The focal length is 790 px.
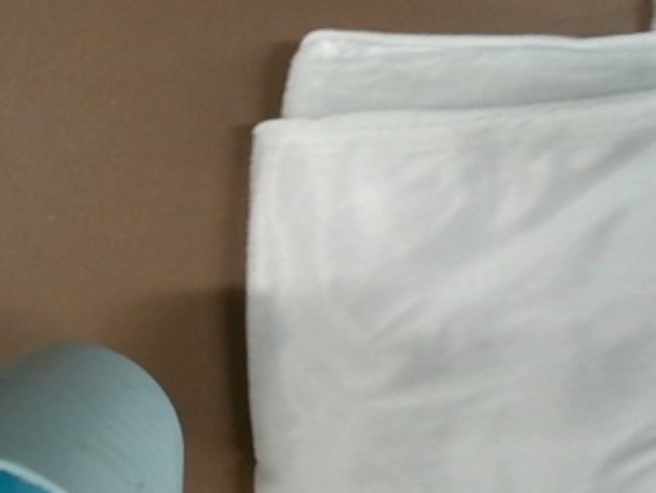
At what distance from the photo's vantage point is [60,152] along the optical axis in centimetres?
25.6

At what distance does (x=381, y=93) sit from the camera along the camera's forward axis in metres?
0.26

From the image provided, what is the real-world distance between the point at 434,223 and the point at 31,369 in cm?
14.2

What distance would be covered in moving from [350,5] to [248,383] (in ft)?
0.42

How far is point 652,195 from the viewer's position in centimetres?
27.6

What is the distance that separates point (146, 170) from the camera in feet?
0.85

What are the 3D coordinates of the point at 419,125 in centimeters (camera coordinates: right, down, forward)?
(2.8, -3.8, 26.3)

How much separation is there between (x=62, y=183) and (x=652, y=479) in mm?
230

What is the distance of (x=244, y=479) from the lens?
0.28 meters

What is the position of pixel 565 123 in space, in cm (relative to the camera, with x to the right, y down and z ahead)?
(7.5, -3.9, 27.0)

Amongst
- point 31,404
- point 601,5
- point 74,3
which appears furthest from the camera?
point 601,5

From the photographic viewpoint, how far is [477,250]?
270 millimetres

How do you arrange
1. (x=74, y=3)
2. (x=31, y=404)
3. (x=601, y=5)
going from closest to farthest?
(x=31, y=404) < (x=74, y=3) < (x=601, y=5)

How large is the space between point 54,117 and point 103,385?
0.380ft

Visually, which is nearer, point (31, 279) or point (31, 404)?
point (31, 404)

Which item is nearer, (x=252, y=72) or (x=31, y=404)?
(x=31, y=404)

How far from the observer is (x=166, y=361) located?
269mm

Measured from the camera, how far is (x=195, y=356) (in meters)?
0.27

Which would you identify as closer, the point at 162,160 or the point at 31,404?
the point at 31,404

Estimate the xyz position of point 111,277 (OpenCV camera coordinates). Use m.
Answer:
(-0.074, 0.010, 0.263)

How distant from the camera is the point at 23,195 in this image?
25.6 centimetres

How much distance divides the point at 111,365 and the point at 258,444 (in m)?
0.09

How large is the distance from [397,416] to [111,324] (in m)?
0.10
